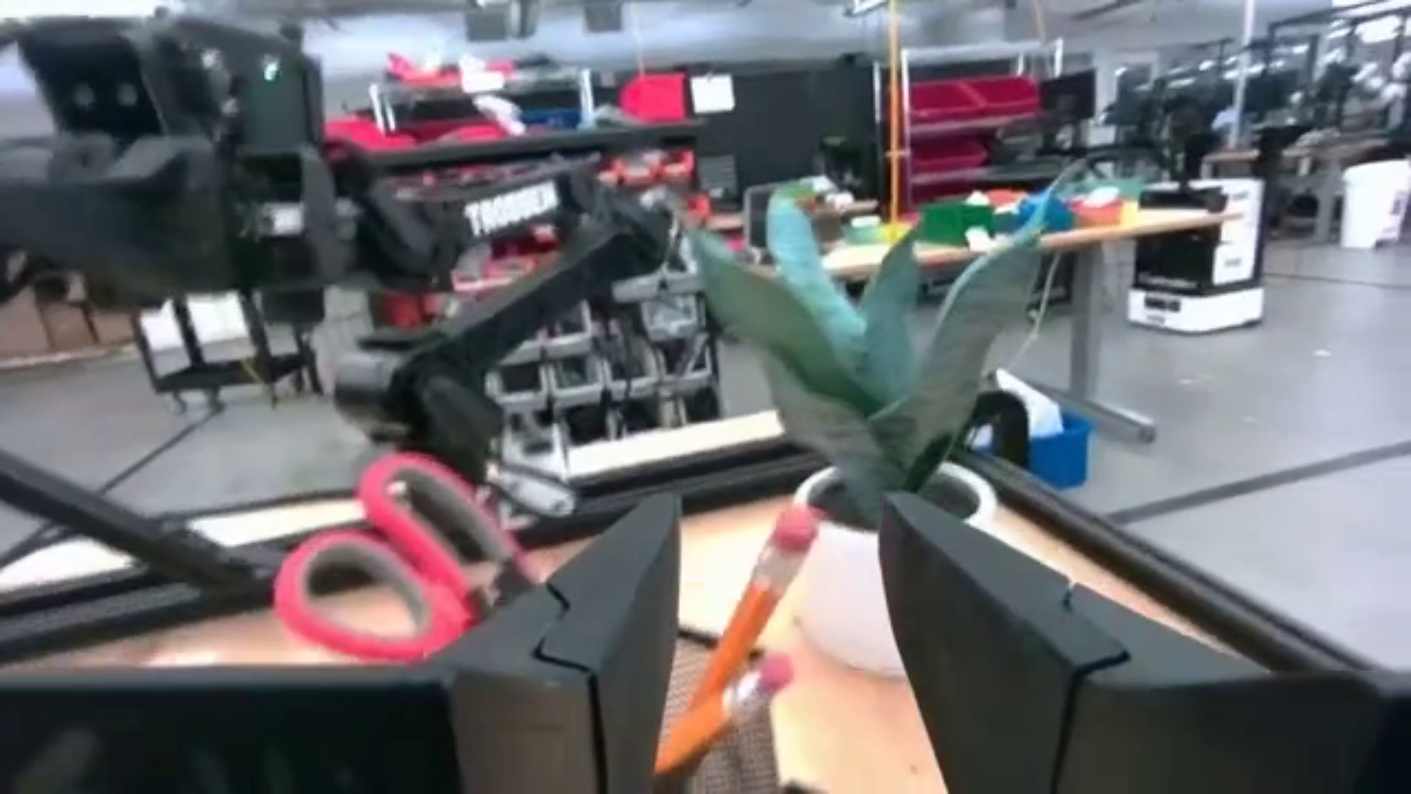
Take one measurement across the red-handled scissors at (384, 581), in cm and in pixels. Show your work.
Physical size ≈ 7.0 cm
Endpoints: (312, 640), (479, 504)
Size in pixels = √((479 − 312)² + (640 − 504)²) = 215 px
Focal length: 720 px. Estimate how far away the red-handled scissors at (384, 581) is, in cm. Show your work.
Depth = focal length × physical size ÷ size in pixels = 720 × 7.0 ÷ 215 = 23.4 cm
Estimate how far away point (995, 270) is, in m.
0.242
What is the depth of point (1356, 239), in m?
4.620
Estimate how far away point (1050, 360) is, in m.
3.219
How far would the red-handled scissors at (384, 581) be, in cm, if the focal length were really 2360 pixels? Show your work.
Depth = focal length × physical size ÷ size in pixels = 2360 × 7.0 ÷ 215 = 76.8 cm
